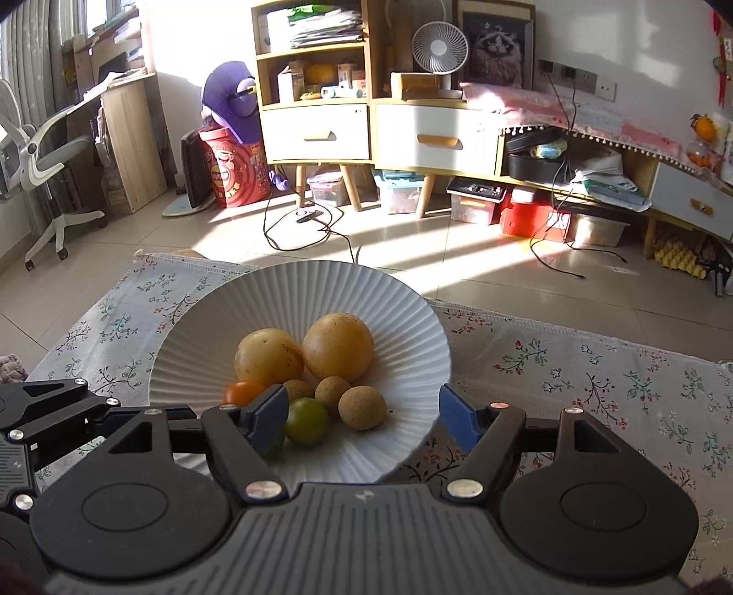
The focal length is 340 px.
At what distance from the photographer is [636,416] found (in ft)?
0.650

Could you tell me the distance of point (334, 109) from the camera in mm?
901

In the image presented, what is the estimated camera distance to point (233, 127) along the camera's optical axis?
3.398 ft

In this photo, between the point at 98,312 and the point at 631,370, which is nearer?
the point at 631,370

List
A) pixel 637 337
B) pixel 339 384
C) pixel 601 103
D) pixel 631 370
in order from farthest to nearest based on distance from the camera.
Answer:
1. pixel 601 103
2. pixel 637 337
3. pixel 631 370
4. pixel 339 384

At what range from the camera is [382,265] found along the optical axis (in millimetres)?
925

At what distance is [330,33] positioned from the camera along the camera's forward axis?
2.395ft

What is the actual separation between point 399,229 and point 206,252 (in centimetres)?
64.2

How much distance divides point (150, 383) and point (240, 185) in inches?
47.88

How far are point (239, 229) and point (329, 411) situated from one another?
1.087 metres

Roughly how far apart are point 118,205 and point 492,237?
178.3 centimetres

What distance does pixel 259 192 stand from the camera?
4.218 feet

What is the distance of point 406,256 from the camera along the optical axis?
95.2 centimetres

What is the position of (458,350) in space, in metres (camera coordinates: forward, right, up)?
(0.262, 0.076, -0.031)

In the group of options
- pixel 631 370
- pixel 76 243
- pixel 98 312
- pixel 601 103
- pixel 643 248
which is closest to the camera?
pixel 631 370

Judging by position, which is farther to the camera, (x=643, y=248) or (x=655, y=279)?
(x=643, y=248)

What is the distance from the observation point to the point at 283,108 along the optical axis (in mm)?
930

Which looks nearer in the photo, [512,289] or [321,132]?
[512,289]

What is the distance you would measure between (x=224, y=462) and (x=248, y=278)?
0.243 m

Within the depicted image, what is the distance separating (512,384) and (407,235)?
0.859 meters

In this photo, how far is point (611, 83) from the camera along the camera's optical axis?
2.484 ft

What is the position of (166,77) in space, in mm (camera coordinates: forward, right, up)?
(1185, -983, 1165)

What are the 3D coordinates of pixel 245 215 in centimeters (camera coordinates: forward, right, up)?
(121.2, -44.7, 36.5)
